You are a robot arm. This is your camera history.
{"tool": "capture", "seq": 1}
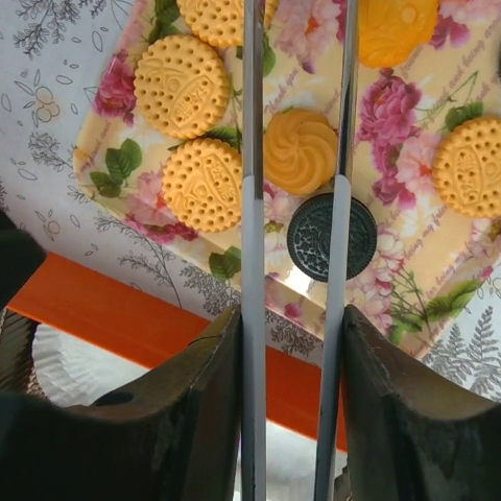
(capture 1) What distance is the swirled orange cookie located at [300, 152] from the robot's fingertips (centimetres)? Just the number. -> 9.6
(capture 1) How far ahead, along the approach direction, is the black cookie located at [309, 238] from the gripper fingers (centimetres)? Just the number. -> 7.3
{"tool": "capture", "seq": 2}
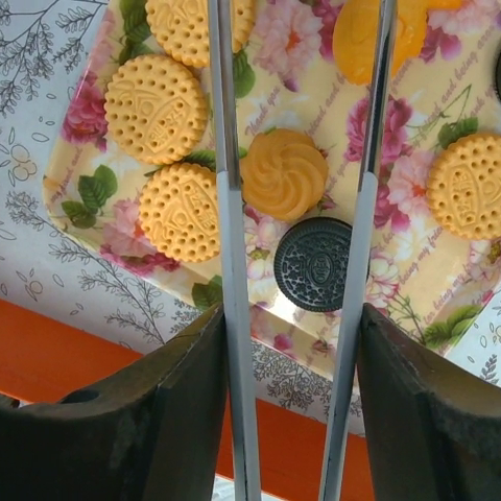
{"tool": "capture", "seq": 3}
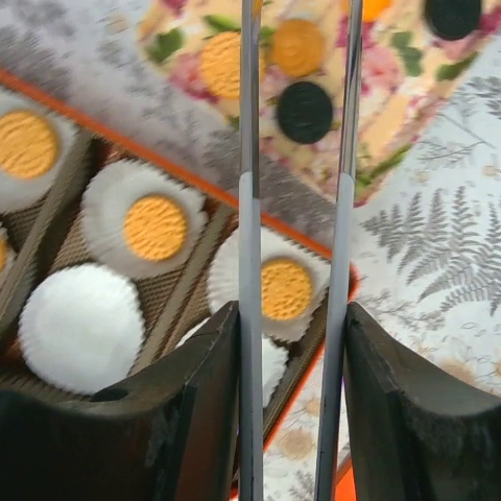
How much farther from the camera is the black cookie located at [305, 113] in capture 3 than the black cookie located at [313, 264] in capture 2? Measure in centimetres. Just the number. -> 12.2
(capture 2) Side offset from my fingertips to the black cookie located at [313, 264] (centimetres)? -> 0.9 to the right
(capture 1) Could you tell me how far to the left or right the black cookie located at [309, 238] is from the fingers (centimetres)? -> 0.8 to the right
